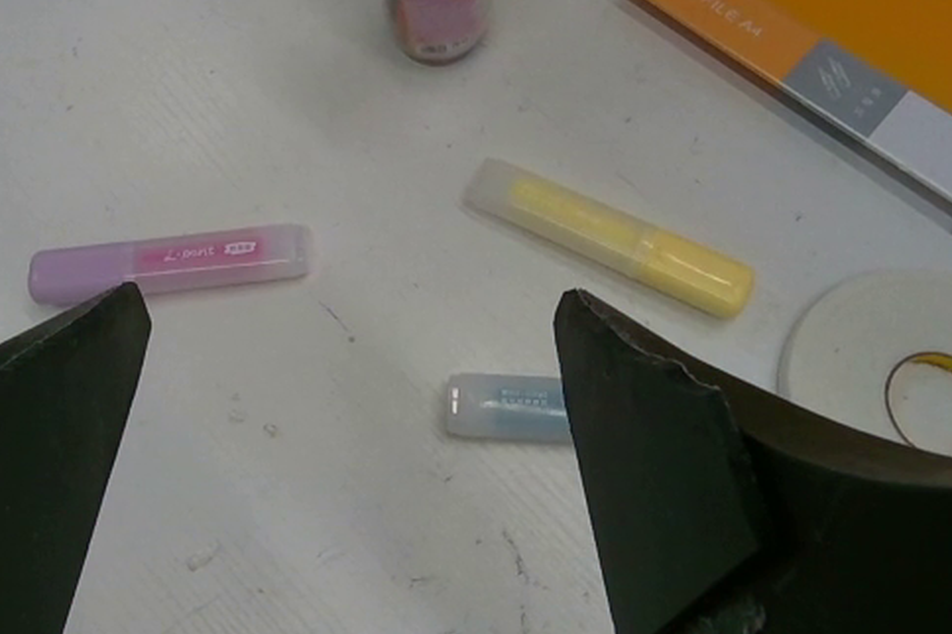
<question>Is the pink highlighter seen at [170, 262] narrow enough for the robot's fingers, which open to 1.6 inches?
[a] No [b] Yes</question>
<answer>[b]</answer>
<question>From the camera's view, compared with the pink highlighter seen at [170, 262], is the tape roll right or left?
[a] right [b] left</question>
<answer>[a]</answer>
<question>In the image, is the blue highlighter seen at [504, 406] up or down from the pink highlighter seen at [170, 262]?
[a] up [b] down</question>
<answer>[b]</answer>
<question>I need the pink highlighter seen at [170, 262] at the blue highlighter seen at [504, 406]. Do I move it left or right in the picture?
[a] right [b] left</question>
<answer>[a]</answer>
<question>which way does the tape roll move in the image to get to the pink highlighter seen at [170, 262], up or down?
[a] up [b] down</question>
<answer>[a]</answer>
